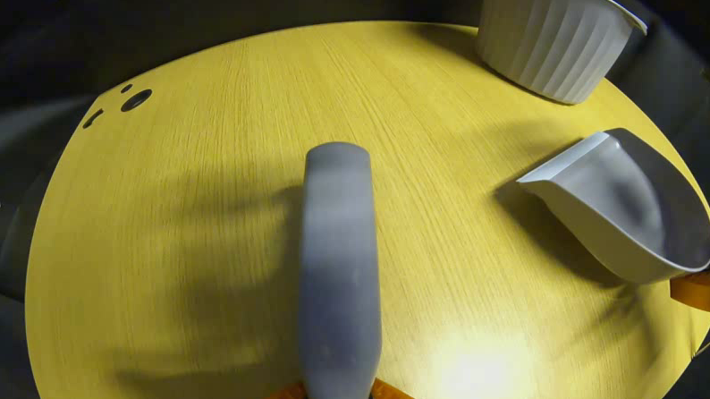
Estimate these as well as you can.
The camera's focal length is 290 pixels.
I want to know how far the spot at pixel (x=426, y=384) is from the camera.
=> ~13.7 cm.
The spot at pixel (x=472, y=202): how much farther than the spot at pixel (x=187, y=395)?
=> ~9.2 cm.
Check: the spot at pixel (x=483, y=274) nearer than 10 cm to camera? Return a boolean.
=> False
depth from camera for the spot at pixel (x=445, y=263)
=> ~18.5 cm.
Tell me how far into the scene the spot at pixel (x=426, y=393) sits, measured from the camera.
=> ~13.4 cm.
